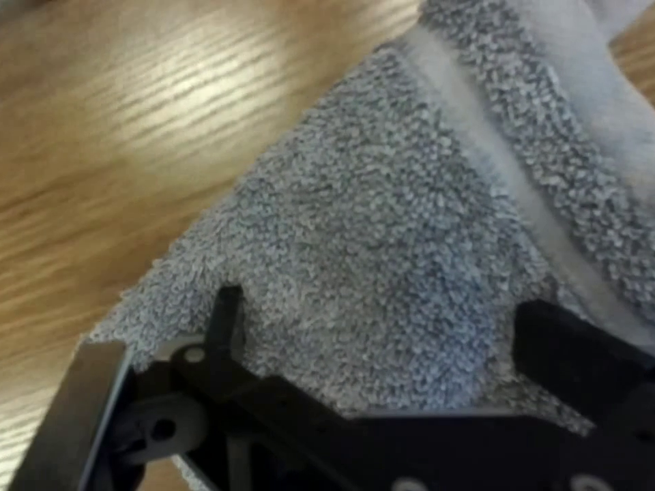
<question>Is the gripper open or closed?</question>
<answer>It's open.</answer>
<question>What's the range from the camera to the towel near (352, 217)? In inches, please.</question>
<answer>6.0 inches</answer>
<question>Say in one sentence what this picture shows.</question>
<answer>A grey terry cloth lies on a shiny wood-grain surface, with a black gripper in front of it.</answer>
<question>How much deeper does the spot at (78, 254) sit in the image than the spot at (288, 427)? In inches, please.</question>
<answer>3.1 inches</answer>
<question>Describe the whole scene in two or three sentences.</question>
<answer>A fluffy grey towel with a smooth, paler band is spread over a brown wood-grain surface, and part of it looks folded at the upper right. Light reflects off the wood at the upper left. Dark gripper parts reach in from the bottom of the view, with one finger on the left and another on the right.</answer>
